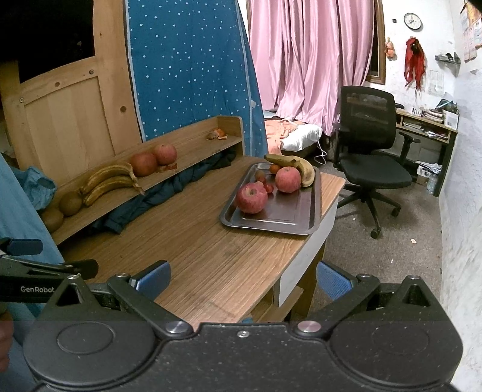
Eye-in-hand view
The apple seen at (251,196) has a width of 69 mm.
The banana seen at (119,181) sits 495 mm from the camera.
